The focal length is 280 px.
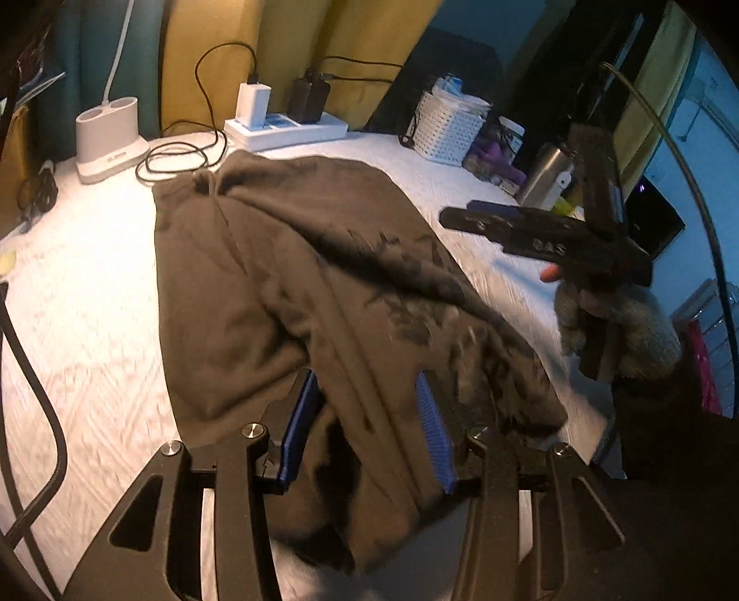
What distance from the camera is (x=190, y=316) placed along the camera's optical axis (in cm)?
15.3

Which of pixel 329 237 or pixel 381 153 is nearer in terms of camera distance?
pixel 329 237

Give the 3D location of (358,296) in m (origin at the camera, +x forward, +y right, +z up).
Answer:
(0.184, -0.006, 0.006)

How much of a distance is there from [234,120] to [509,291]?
0.418 metres

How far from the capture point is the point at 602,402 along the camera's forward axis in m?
0.244

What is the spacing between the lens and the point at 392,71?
0.340 metres

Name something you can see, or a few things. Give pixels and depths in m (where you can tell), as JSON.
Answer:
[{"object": "white textured cover", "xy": [83, 296]}, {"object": "steel bottle", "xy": [550, 176], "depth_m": 0.403}]

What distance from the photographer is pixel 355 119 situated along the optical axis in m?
0.423

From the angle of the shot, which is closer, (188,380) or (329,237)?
(188,380)

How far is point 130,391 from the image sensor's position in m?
0.116

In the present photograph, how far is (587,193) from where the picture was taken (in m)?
0.135

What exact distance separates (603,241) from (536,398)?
0.398 feet

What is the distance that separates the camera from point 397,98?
0.408 m

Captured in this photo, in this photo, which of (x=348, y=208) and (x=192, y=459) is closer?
(x=192, y=459)

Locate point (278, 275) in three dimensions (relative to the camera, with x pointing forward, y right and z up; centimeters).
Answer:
(16.7, -5.4, 1.8)

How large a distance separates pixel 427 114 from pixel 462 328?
0.422 m

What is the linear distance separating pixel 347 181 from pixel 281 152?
12.3 cm

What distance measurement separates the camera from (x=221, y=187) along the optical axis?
18.3cm
